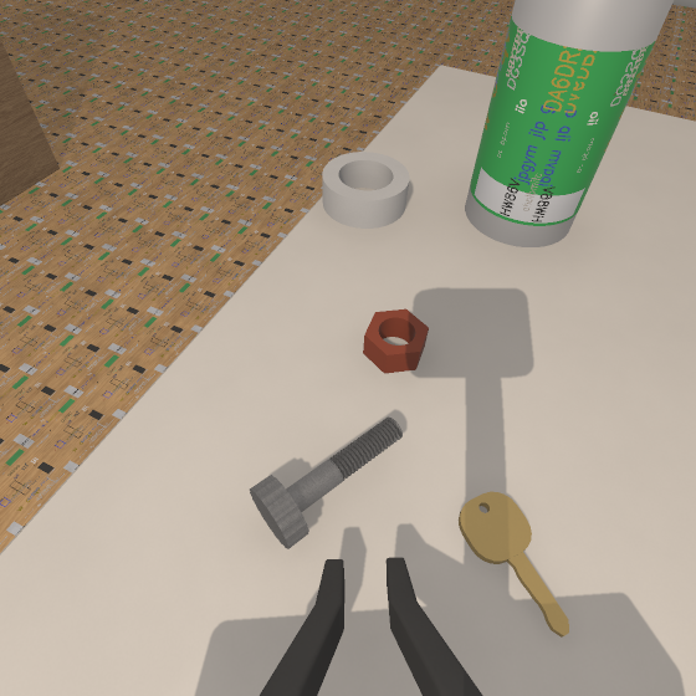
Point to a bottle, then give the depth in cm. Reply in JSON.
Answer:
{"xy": [556, 112], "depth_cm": 22.8}

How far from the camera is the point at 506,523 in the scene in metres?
0.181

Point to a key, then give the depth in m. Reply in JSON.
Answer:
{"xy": [508, 544], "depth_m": 0.177}

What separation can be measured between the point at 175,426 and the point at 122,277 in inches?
61.28

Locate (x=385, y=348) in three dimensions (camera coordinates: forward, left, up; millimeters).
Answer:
(218, -16, 0)

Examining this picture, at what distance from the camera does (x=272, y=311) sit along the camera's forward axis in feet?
0.817

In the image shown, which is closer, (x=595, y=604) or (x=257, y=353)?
(x=595, y=604)

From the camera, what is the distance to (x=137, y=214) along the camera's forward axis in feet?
5.930

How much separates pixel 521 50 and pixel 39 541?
0.906 feet

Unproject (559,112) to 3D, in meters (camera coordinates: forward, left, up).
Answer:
(0.227, -0.096, 0.106)

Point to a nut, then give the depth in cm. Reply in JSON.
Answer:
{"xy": [399, 329], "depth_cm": 23.6}

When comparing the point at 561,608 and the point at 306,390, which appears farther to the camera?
the point at 306,390

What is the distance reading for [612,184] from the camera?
32.9 centimetres

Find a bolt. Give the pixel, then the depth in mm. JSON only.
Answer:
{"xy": [317, 482], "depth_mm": 175}

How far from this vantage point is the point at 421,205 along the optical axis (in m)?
0.308

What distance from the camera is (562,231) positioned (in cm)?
28.4

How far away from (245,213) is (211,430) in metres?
1.736

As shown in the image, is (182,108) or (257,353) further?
(182,108)

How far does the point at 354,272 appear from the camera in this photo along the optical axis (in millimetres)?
268

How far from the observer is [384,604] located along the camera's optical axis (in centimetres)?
16.7

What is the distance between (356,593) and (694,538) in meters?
0.125
